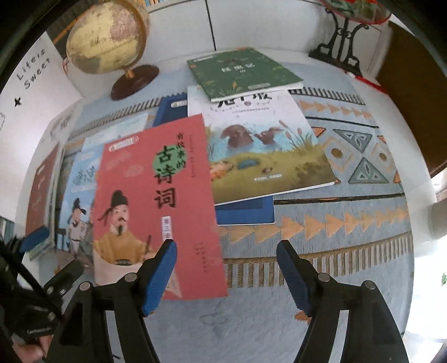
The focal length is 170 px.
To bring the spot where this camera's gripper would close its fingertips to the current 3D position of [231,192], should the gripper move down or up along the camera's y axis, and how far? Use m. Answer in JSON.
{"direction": "up", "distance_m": 0.040}

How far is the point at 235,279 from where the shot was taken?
158 millimetres

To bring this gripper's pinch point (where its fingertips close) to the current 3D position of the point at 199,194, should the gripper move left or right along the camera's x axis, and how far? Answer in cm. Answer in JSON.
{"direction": "left", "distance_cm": 2.7}

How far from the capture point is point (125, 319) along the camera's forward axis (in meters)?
0.04

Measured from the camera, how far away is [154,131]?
0.22 metres

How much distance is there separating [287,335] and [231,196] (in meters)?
0.17

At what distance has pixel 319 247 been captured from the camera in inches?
6.24

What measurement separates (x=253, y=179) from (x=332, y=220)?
10.3cm

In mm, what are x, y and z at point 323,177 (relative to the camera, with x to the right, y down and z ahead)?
(114, -22, 175)

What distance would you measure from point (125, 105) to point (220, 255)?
1.142ft

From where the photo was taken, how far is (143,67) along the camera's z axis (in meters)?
0.31

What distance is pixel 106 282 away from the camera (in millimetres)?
153

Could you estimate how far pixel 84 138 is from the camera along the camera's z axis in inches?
10.64

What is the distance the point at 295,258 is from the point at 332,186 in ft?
0.45

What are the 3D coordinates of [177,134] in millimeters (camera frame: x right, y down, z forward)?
(-62, -79, 208)

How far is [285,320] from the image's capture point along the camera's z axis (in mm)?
137

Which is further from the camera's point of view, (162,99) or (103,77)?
(103,77)

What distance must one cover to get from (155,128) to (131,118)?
0.10m

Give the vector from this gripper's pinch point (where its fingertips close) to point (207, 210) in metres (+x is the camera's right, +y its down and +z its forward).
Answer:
(-0.018, -0.022, 0.042)

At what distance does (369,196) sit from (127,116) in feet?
1.40

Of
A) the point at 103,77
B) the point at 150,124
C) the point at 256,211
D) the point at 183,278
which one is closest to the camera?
the point at 183,278

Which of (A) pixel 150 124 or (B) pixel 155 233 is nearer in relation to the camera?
(B) pixel 155 233

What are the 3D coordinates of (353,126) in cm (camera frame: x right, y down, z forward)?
(21.0, -11.5, 20.7)

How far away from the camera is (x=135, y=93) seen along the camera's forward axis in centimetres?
29.6

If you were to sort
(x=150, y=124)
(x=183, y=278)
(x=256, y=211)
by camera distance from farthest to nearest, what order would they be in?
1. (x=150, y=124)
2. (x=256, y=211)
3. (x=183, y=278)

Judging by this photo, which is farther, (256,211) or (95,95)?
(95,95)

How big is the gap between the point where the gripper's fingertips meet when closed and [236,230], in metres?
0.05
